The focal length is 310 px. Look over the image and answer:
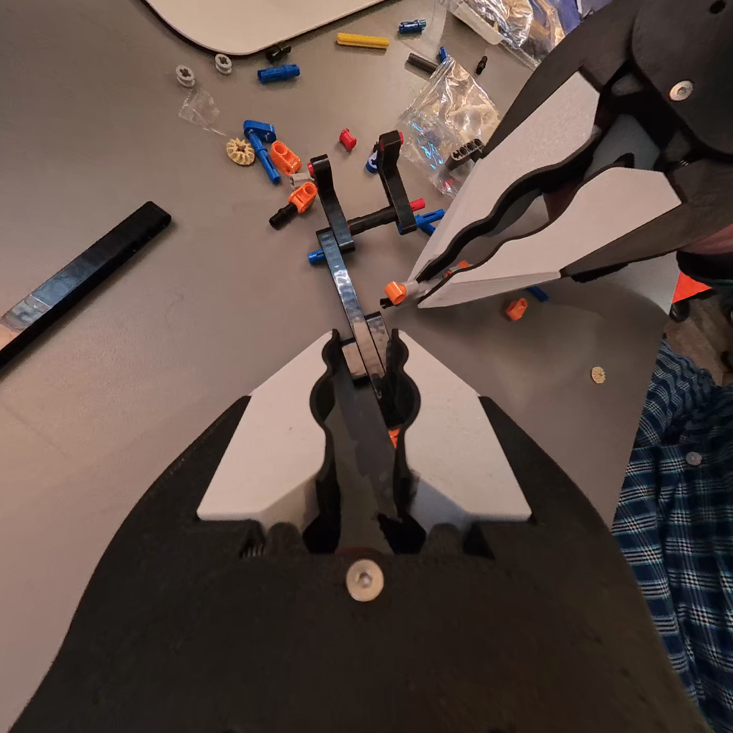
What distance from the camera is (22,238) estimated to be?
112 millimetres

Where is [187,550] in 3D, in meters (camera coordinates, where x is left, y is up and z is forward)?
(0.033, -0.034, 0.057)

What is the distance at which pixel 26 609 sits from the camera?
0.314ft

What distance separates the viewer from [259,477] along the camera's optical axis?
0.070m

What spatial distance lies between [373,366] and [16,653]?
0.494ft

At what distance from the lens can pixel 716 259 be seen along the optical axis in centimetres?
18.6

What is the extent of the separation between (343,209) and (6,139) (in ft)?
0.439

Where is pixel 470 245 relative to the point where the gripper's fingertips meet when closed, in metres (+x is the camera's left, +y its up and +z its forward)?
(-0.070, 0.065, 0.054)

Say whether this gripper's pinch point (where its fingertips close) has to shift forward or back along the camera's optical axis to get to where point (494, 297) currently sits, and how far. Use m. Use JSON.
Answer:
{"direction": "forward", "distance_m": 0.054}

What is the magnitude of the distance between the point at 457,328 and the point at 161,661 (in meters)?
0.181

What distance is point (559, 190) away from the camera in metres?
0.161

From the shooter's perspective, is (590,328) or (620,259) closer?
(620,259)

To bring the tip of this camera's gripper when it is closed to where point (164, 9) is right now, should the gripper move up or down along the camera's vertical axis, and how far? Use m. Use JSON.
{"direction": "up", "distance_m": 0.154}

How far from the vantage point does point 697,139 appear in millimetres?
102

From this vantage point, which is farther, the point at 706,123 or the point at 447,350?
the point at 447,350

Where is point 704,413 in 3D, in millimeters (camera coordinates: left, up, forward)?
(-295, -41, 268)

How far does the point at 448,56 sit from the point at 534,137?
16.2 centimetres

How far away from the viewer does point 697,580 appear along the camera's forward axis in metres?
0.212

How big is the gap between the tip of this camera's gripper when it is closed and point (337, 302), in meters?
0.024

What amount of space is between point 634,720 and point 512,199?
0.528ft

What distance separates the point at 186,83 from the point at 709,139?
0.211 m

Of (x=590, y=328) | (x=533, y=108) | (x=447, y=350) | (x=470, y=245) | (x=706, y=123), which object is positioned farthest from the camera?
(x=590, y=328)

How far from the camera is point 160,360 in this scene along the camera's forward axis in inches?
4.83

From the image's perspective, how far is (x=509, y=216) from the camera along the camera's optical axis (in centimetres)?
16.6

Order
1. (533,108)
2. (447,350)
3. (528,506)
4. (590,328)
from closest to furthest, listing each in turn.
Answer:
(528,506)
(533,108)
(447,350)
(590,328)

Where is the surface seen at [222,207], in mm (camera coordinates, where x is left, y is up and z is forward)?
(67, 74, 144)

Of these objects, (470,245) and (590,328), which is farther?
(590,328)
